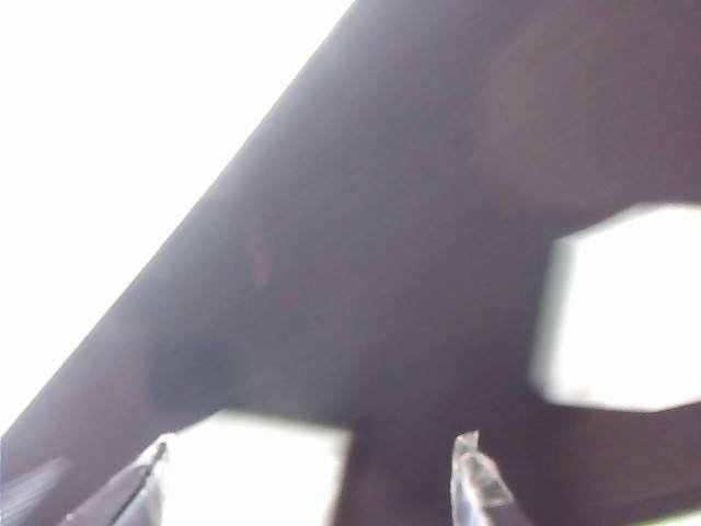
**Question:** At what distance from the camera does the white tile at (263, 466) appear?
**Answer:** around 161 millimeters

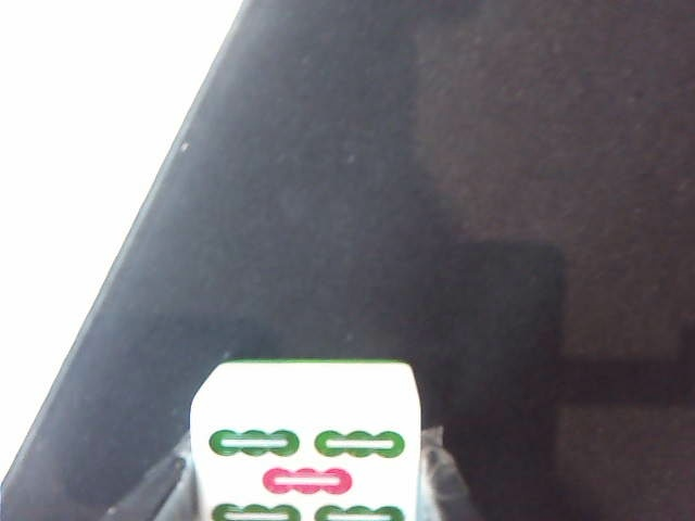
**Question:** At what distance from the camera does the surface at (507, 383) appear?
**Answer:** around 111 millimeters

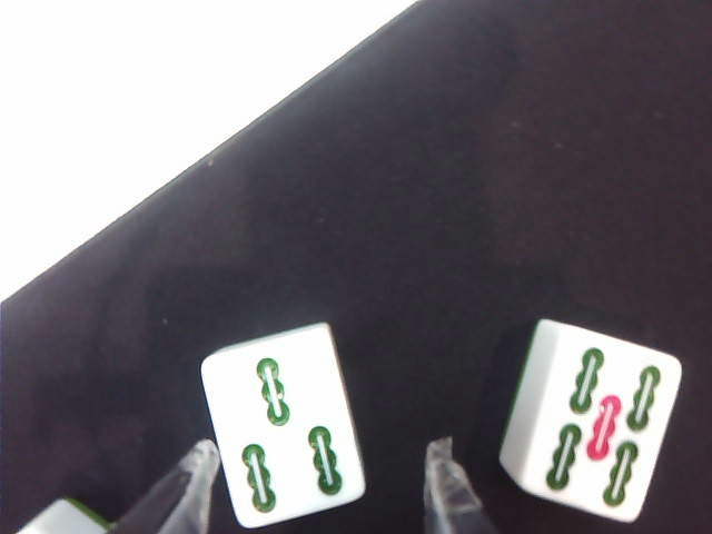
**Question:** At what distance from the camera does the three-bamboo tile at (283, 422) appear?
**Answer:** around 124 millimeters

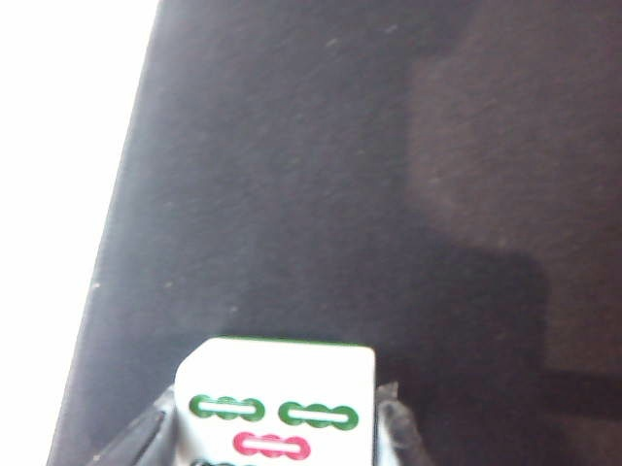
**Question:** At what distance from the camera does the end tile at (278, 407) appear?
**Answer:** around 92 millimeters

